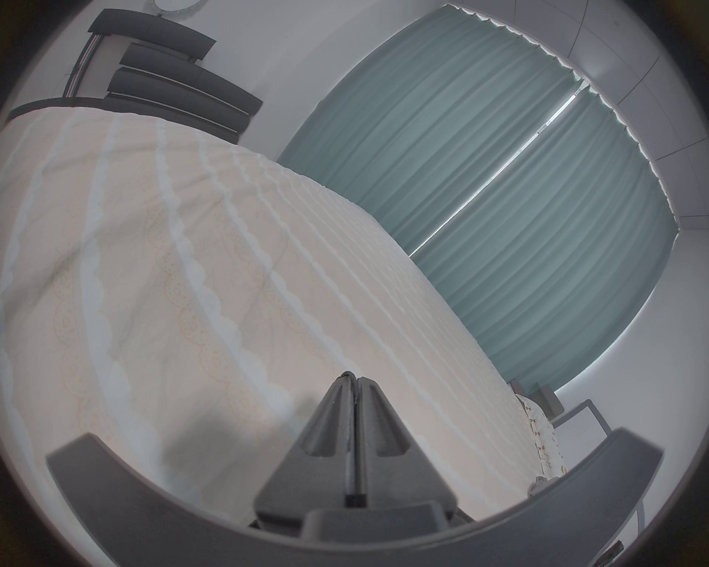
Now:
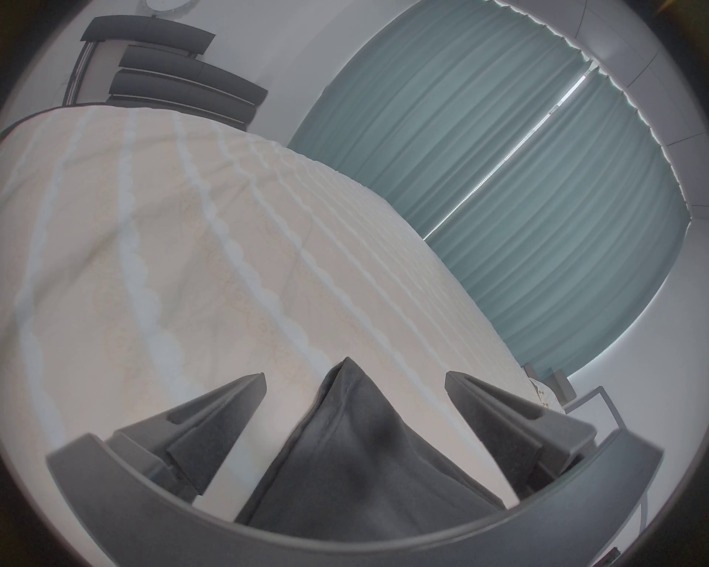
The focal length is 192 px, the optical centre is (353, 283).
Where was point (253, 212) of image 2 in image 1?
[223, 230]
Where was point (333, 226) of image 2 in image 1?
[312, 245]
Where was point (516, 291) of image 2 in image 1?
[503, 307]
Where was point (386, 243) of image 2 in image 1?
[369, 262]
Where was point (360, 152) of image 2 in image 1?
[351, 167]
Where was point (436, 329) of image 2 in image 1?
[418, 353]
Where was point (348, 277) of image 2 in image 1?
[321, 301]
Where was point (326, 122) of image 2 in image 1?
[319, 135]
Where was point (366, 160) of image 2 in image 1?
[356, 175]
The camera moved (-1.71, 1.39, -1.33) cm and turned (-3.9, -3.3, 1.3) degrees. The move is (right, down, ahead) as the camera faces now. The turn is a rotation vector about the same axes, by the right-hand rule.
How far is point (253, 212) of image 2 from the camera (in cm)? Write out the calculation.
In image 1: (223, 230)
Lens distortion: too large to triangulate
Depth by eye ≈ 19.0 cm
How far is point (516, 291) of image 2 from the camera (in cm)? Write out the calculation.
In image 1: (503, 307)
Lens distortion: too large to triangulate
Depth by eye ≈ 109.8 cm
